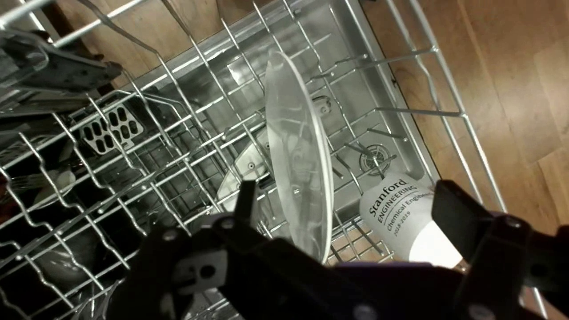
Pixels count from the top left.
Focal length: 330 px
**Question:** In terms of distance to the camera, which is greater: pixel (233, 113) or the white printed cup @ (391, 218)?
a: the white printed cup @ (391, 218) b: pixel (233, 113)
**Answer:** b

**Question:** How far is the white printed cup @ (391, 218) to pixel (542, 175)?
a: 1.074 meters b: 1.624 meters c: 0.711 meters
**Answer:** a

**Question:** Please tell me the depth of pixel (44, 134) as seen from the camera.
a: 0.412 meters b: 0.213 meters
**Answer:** a

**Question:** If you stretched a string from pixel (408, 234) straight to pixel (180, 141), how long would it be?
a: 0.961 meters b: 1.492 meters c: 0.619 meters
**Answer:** c

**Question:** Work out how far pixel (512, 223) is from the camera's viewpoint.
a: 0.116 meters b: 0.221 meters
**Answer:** a

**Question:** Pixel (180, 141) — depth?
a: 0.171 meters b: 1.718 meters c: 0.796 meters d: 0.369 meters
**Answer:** c

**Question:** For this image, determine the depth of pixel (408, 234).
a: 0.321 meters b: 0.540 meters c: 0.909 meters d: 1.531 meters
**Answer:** a

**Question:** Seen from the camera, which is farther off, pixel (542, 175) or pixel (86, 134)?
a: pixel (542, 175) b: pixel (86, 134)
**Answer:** a

